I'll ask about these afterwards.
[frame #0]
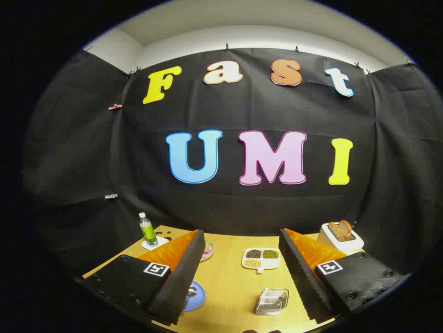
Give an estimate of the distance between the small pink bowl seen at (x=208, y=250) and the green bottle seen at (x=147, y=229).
approx. 0.322 m
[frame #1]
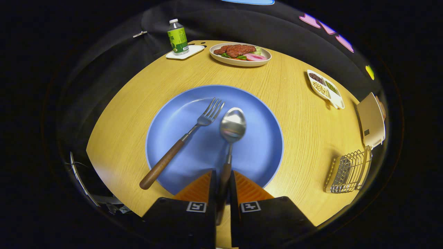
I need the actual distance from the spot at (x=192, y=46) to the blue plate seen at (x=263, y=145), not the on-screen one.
approx. 0.529 m
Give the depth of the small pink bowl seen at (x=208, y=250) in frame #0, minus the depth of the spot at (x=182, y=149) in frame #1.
0.446 m
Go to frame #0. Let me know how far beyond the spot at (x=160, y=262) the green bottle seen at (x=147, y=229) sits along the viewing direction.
approx. 0.539 m
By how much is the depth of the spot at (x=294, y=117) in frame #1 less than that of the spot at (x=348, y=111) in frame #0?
0.385 m
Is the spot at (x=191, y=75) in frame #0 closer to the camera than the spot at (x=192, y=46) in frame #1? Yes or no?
no
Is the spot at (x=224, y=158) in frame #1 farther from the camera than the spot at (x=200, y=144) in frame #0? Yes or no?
no
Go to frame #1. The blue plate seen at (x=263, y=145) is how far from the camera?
approx. 0.165 m
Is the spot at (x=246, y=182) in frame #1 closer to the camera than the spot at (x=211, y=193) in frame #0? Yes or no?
yes
